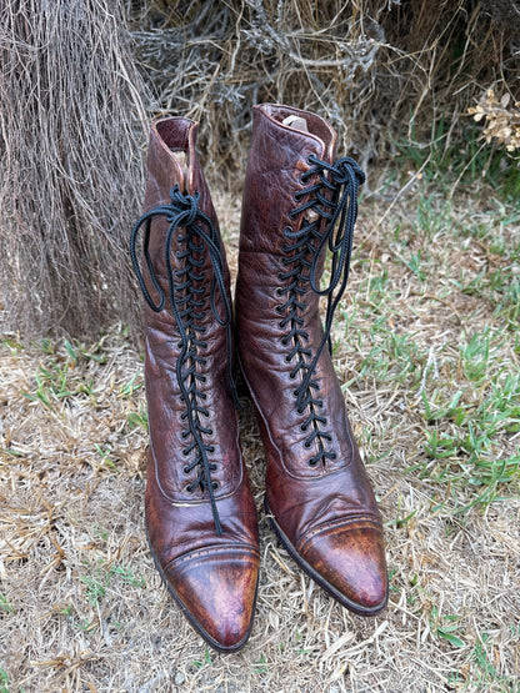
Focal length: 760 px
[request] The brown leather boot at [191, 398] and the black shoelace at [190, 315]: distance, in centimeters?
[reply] Somewhere around 5.2 cm.
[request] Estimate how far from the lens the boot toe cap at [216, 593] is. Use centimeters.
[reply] 42.1 cm.
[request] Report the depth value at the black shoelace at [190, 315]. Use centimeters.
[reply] Estimated at 46.5 cm.
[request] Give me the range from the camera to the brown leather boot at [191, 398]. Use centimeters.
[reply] Close to 47.0 cm.
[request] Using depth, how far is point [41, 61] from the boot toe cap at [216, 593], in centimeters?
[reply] It's about 35.1 cm.
